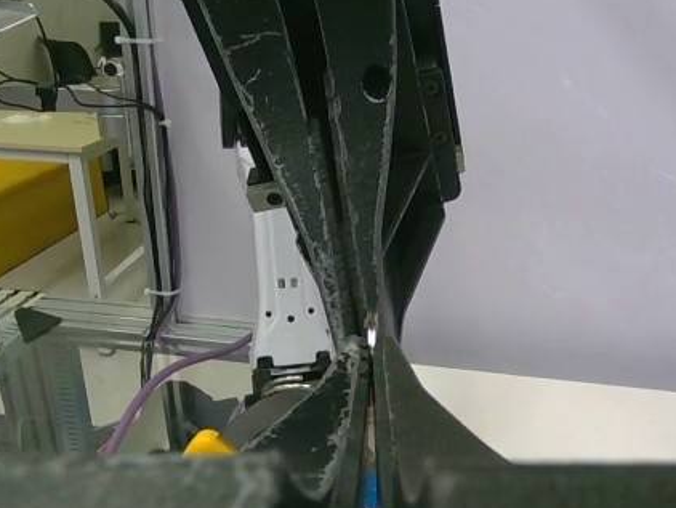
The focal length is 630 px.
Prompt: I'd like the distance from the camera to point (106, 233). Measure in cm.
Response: 300.1cm

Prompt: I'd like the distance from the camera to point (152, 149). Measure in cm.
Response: 77.1cm

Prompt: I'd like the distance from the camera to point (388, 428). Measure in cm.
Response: 8.9cm

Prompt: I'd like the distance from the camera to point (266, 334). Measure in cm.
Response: 49.6cm

